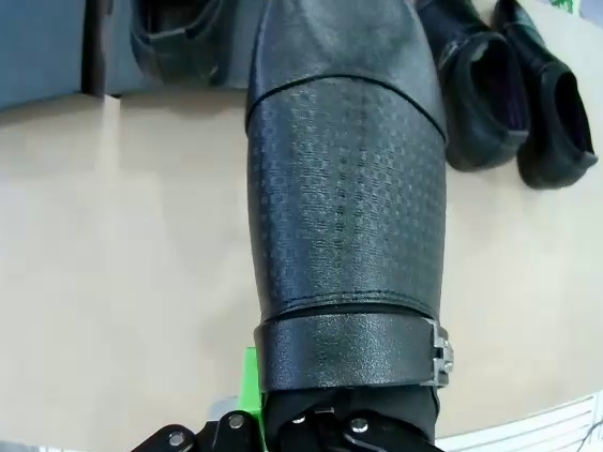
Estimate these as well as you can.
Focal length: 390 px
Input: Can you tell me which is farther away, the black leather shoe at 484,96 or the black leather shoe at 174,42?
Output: The black leather shoe at 484,96.
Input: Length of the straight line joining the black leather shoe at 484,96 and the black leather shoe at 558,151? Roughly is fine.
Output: Approximately 102 mm.
